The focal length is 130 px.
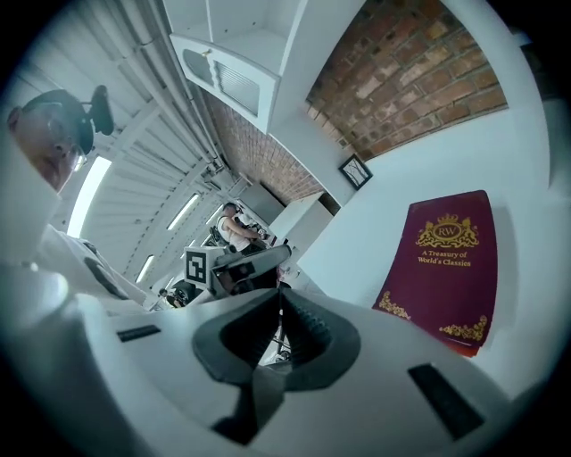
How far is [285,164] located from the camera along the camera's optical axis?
4.484ft

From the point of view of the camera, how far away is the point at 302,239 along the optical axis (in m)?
1.287

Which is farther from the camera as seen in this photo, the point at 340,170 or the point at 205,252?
the point at 340,170

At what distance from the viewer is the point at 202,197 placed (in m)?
3.800

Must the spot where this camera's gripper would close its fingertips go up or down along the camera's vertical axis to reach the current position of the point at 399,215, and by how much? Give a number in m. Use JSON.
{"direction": "up", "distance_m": 0.083}

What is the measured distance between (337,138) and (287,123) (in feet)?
1.017

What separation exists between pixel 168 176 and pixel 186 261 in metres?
3.187

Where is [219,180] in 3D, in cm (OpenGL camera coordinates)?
(-182.5, 128.5, -354.1)

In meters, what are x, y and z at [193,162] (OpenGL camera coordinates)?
(-2.056, 1.426, -2.564)

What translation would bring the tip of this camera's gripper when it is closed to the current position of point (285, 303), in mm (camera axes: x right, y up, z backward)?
(8, -6, 12)

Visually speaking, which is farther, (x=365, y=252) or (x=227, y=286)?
(x=365, y=252)

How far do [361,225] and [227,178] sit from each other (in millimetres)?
3963

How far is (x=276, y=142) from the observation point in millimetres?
1128

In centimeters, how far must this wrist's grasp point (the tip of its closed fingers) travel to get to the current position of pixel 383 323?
8.0

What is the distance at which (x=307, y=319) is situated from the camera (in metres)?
0.073

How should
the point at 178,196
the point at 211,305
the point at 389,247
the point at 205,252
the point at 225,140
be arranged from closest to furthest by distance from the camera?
the point at 211,305 < the point at 205,252 < the point at 389,247 < the point at 225,140 < the point at 178,196

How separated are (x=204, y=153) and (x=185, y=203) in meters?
1.801

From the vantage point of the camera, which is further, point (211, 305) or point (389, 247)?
point (389, 247)

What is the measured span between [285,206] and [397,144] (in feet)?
7.683

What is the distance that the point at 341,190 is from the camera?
0.634 metres

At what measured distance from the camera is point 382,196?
1.440ft

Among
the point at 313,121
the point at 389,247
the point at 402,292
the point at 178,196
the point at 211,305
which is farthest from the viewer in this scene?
the point at 178,196

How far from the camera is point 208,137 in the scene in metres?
1.787

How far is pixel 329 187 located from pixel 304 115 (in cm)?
40.1

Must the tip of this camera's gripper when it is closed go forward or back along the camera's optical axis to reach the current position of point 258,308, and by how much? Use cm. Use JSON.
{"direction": "back", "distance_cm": 2.8}

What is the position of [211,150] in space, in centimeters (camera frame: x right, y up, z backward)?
(-135.9, 140.7, -215.2)

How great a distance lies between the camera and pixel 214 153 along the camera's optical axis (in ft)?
7.676
